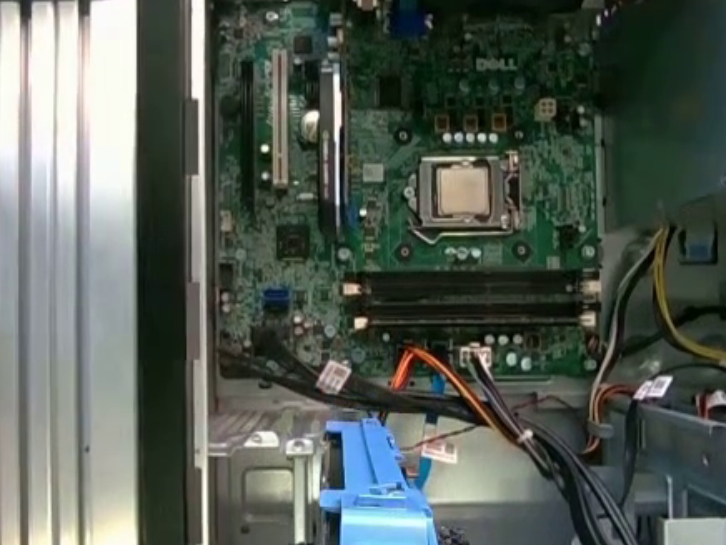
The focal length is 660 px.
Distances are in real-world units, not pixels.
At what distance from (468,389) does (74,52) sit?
340 millimetres

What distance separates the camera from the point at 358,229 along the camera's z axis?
425mm

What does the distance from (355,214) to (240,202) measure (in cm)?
7.4

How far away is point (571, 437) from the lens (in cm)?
42.2

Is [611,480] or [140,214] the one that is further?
[611,480]

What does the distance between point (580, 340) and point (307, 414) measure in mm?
181

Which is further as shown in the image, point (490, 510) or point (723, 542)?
point (490, 510)

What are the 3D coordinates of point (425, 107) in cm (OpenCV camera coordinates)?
(4.0, -10.5, 43.4)

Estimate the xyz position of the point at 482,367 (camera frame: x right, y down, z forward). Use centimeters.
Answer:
(6.9, 5.6, 38.5)

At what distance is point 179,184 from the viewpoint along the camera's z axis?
0.881ft

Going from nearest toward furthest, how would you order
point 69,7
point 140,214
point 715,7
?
point 140,214, point 715,7, point 69,7

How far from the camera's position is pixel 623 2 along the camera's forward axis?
1.362 ft

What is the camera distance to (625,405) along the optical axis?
377mm

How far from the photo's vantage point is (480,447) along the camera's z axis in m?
0.436

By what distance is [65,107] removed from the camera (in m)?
0.442

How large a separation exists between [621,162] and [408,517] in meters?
0.344

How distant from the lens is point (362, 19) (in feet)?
1.429

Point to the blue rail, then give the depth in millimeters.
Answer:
(373, 522), 132 millimeters
